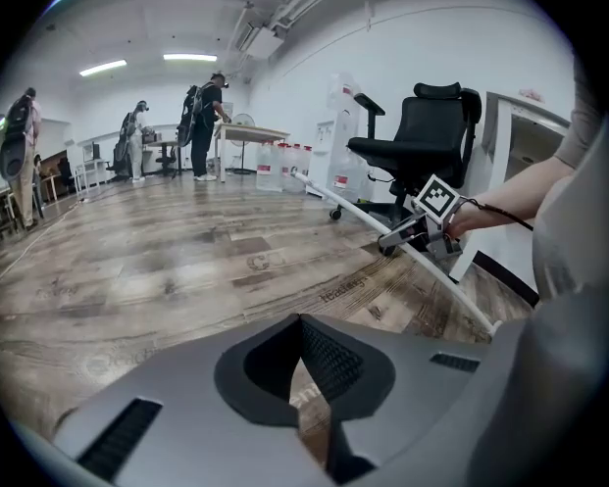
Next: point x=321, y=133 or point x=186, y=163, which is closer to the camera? Point x=321, y=133
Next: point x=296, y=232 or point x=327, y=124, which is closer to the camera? Point x=296, y=232
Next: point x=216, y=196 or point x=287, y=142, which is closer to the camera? Point x=216, y=196
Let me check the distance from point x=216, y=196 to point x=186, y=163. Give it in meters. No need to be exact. 4.8 meters
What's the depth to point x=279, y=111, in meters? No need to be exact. 2.3 meters
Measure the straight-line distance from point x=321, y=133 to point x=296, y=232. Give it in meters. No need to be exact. 1.2 meters
